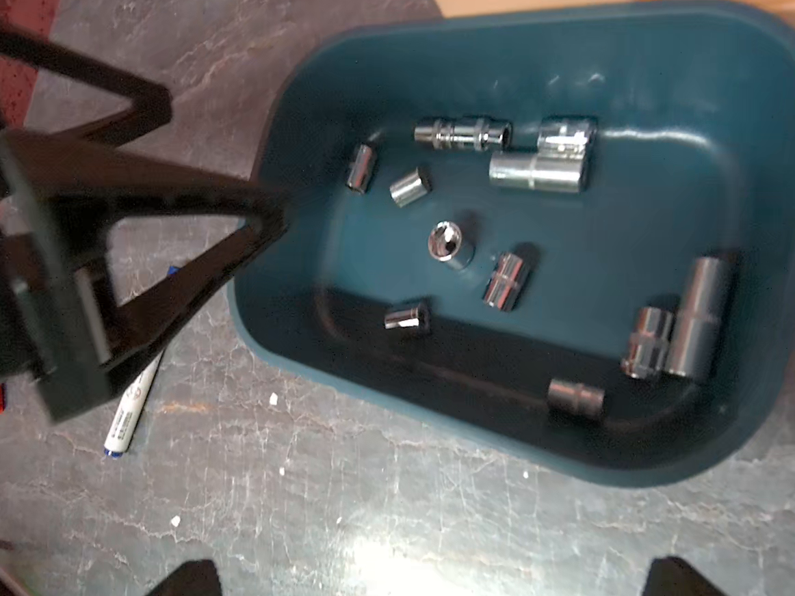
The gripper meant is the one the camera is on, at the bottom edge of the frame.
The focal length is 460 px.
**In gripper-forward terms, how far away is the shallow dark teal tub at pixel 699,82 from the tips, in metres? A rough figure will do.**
0.15 m

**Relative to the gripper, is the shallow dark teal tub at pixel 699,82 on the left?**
no

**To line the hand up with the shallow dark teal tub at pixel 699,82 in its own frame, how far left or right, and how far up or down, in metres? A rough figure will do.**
0.11 m right, 0.09 m up

